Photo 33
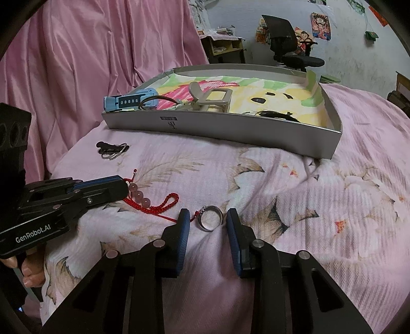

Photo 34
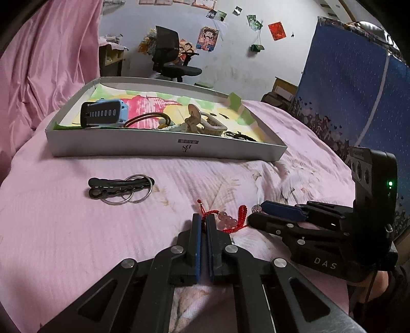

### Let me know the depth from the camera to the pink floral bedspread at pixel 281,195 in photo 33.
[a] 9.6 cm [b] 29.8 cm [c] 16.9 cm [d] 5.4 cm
a

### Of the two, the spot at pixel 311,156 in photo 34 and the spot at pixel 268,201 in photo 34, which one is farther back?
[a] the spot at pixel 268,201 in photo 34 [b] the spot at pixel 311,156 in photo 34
b

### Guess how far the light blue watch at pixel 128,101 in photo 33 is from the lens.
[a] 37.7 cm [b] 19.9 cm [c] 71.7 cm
b

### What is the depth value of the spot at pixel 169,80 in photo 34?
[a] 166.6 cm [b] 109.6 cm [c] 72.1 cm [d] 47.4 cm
a

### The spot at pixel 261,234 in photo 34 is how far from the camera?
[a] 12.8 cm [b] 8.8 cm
a

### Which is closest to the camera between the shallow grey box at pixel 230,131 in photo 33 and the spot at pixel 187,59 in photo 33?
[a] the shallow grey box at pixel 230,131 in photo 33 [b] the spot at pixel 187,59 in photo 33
a

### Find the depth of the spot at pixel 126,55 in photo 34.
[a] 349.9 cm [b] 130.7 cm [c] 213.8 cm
b

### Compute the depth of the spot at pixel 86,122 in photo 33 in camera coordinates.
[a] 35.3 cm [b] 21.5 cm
a

